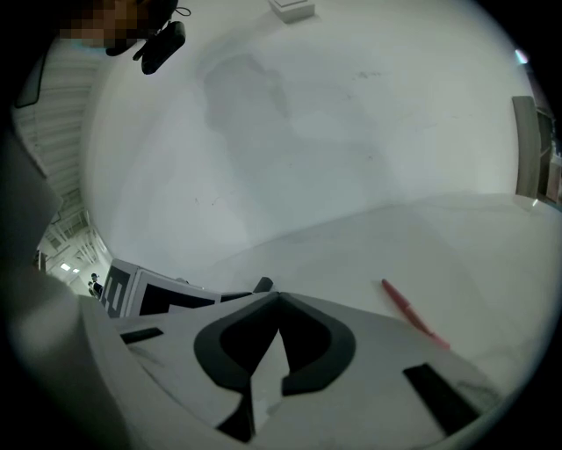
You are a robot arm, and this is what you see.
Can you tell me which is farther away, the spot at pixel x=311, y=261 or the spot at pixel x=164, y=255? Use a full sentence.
Of the spot at pixel x=311, y=261 and the spot at pixel x=164, y=255, the more remote from the camera is the spot at pixel x=164, y=255.
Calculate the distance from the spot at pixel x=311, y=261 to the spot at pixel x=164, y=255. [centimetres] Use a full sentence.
A string stretched from the spot at pixel x=311, y=261 to the spot at pixel x=164, y=255 would measure 76.5 centimeters.
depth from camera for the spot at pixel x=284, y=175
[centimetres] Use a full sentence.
The distance between the lens and the spot at pixel x=284, y=175 is 30.4 centimeters.
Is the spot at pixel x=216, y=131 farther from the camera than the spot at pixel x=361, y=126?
Yes
